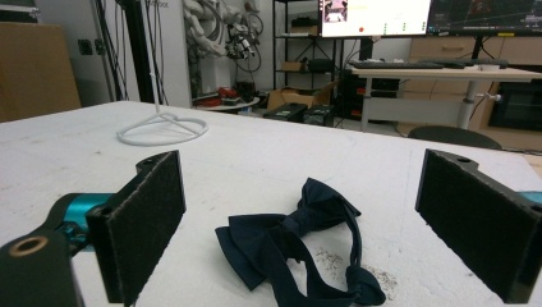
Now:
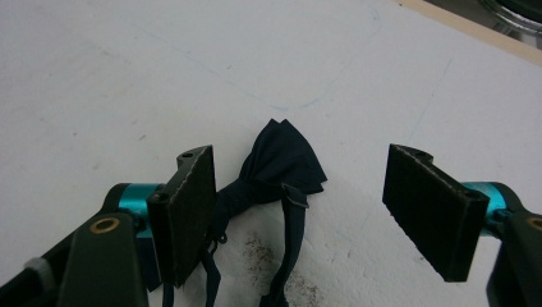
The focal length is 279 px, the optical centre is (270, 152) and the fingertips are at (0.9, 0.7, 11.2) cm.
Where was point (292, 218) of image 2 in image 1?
[351, 217]
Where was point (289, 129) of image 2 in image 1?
[321, 183]
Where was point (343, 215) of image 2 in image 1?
[383, 230]
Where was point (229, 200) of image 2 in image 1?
[298, 217]
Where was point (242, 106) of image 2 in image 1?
[280, 186]
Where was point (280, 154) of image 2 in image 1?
[322, 193]
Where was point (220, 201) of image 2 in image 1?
[291, 219]
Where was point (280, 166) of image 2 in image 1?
[325, 198]
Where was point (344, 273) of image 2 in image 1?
[403, 261]
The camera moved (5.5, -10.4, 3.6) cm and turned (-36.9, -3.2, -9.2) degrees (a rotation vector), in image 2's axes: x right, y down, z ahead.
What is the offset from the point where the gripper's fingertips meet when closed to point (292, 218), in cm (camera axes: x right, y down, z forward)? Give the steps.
Match in image 1: (351, 217)
Lens distortion: small
With the camera's turn undone = (351, 217) rotated by (36.9, 3.2, 9.2) degrees = (376, 45)
Parallax in y = 45 - 218 = -173 px
Pixels from centre = 45 - 152 = -107 px
Depth = (focal length × move down - pixels from centre × move ahead) / parallax = (279 × (-10.4) - (-107) × 3.6) / (-173) = (-2901.6 - (-385.2)) / (-173) = -2516.4 / (-173) = 14.5 cm
Right of the camera = (x - centre x) × depth / focal length = (292 - 270) × 14.5 / 279 = 1.1 cm
Down from the camera = (y - centre y) × depth / focal length = (218 - 152) × 14.5 / 279 = 3.4 cm
From the fingertips = (right, down, depth) - fingertips = (1.1, 3.4, 14.5) - (0.9, 0.7, 11.2) = (0.2, 2.7, 3.3) cm
Between the fingers? no
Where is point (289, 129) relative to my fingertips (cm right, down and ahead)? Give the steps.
Match in image 1: (321, 183)
Lens distortion: small
With the camera's turn undone = (321, 183) rotated by (36.9, 3.2, 9.2) degrees = (356, -1)
Parallax in y = -1 - 129 = -130 px
Pixels from centre = -1 - 152 = -153 px
Depth = (focal length × move down - pixels from centre × move ahead) / parallax = (279 × (-10.4) - (-153) × 3.6) / (-130) = (-2901.6 - (-550.8)) / (-130) = -2350.8 / (-130) = 18.1 cm
Right of the camera = (x - centre x) × depth / focal length = (289 - 270) × 18.1 / 279 = 1.2 cm
Down from the camera = (y - centre y) × depth / focal length = (129 - 152) × 18.1 / 279 = -1.5 cm
From the fingertips = (right, down, depth) - fingertips = (1.2, -1.5, 18.1) - (0.9, 0.7, 11.2) = (0.3, -2.2, 6.9) cm
Between the fingers? no
